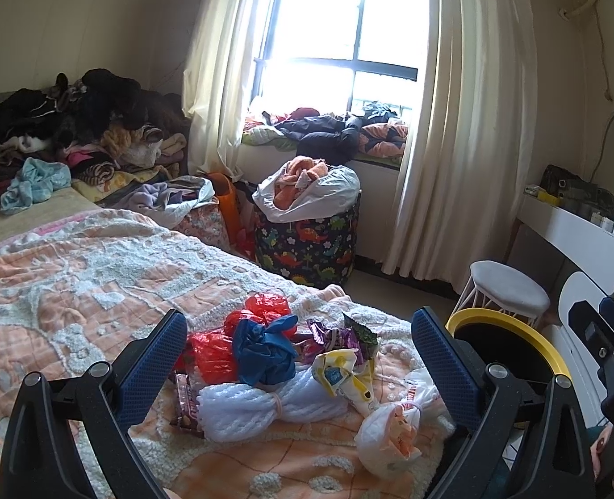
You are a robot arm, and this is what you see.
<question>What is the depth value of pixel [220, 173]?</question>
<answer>161.4 cm</answer>
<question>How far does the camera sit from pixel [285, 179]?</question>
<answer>123.8 cm</answer>
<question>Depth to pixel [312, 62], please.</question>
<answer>198.2 cm</answer>
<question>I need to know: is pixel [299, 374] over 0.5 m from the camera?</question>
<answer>no</answer>
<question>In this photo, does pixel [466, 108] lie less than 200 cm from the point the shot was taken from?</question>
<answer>yes</answer>
